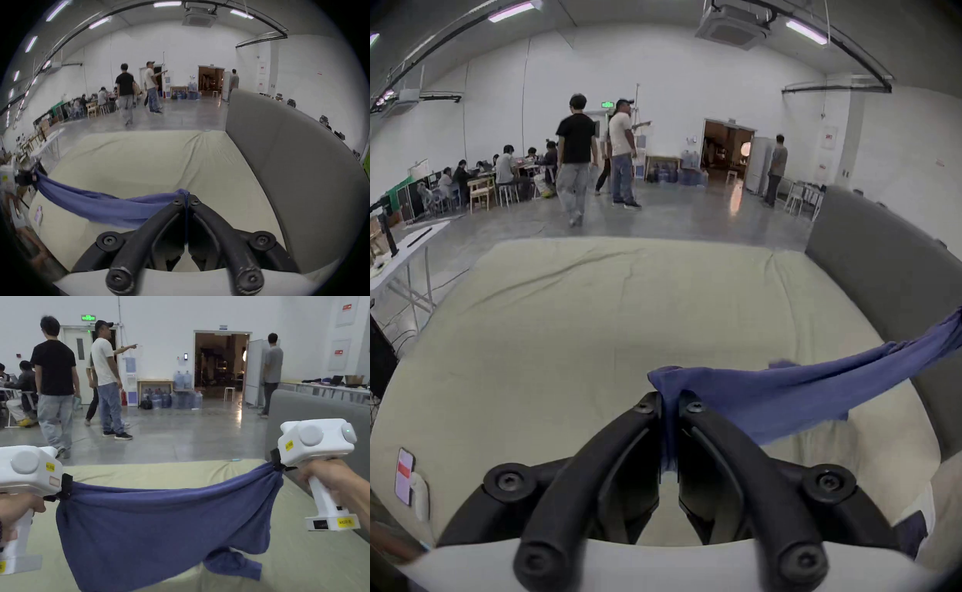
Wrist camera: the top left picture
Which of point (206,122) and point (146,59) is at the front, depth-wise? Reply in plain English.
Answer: Should be point (206,122).
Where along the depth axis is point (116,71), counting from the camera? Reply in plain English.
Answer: Around 4.85 metres.
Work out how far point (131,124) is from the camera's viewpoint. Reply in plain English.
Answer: I'd estimate 2.71 metres.
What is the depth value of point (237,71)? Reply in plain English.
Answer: 5.31 metres or so.
